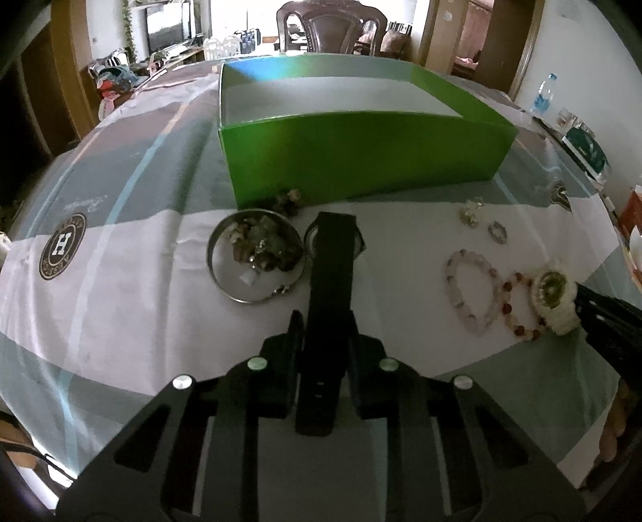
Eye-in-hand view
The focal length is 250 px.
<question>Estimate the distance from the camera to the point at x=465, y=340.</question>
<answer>Approximately 12.9cm</answer>
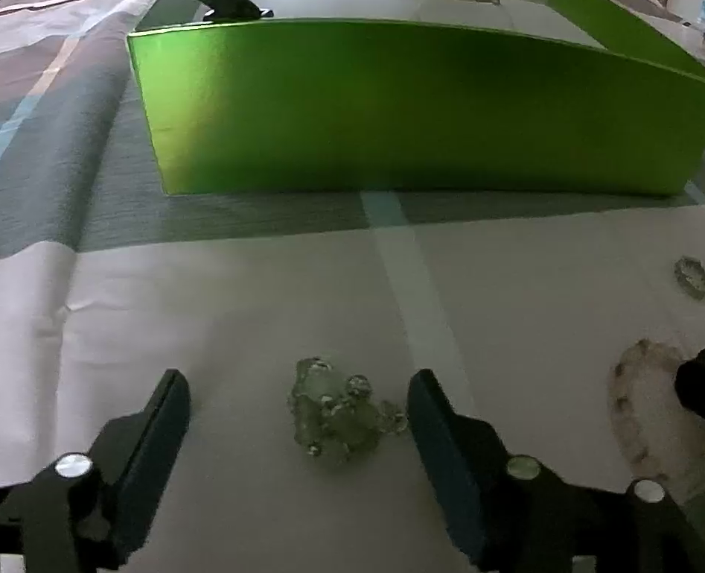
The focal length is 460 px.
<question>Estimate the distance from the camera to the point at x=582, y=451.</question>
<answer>Approximately 12.4cm</answer>
